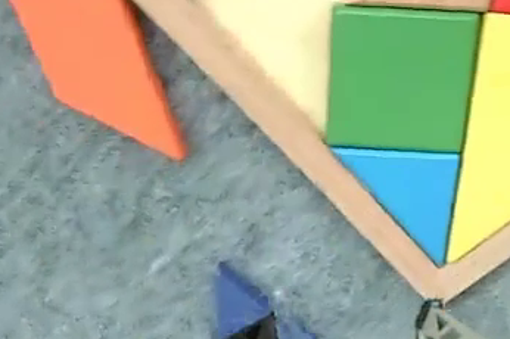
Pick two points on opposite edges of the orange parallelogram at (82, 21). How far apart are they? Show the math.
Real size ~ 2.7 cm
Opposite edges: (32, 46), (129, 0)
Size in the image = sqrt((129 - 32)**2 + (46 - 0)**2) = 107 px
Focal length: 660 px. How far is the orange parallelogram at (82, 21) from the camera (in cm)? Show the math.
Depth = focal length * real size / size in the image = 660 * 2.7 / 107 = 16.7 cm
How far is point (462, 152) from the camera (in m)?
0.174
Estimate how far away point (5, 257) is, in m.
0.199
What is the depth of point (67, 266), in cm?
20.0
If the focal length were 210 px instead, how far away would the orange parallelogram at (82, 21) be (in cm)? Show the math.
Depth = focal length * real size / size in the image = 210 * 2.7 / 107 = 5.3 cm
